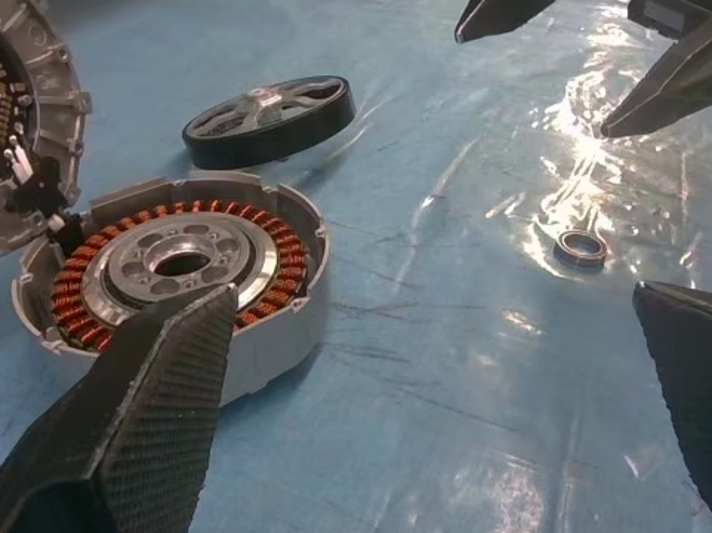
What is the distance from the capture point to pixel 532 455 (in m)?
0.16

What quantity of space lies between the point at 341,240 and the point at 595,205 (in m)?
0.12

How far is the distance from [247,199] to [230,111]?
3.31 inches

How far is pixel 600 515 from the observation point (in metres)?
0.14

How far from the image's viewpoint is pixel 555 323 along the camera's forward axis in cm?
19.7

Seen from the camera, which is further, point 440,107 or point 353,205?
point 440,107

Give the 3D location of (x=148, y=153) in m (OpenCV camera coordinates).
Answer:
(-0.101, -0.056, 0.285)

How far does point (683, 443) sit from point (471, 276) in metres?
0.14

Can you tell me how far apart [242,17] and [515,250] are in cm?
32.1

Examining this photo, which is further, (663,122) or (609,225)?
(609,225)

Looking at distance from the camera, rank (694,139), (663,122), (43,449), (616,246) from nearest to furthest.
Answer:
(43,449) < (663,122) < (616,246) < (694,139)

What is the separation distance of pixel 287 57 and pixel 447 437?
29.2 cm

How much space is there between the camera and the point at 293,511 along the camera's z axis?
0.15 meters

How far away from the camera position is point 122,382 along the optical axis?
0.07 metres

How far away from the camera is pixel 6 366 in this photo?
0.18 m

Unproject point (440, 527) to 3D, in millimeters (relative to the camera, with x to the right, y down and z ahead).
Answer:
(21, 65, 145)

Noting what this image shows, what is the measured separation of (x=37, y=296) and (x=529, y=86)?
29.1 cm

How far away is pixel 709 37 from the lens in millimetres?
168

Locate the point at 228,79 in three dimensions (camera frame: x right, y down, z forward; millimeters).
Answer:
(-76, -114, 351)

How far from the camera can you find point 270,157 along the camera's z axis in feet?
0.82

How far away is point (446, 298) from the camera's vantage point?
0.21 m

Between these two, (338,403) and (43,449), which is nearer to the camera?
(43,449)

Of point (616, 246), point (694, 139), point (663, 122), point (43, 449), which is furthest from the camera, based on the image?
point (694, 139)
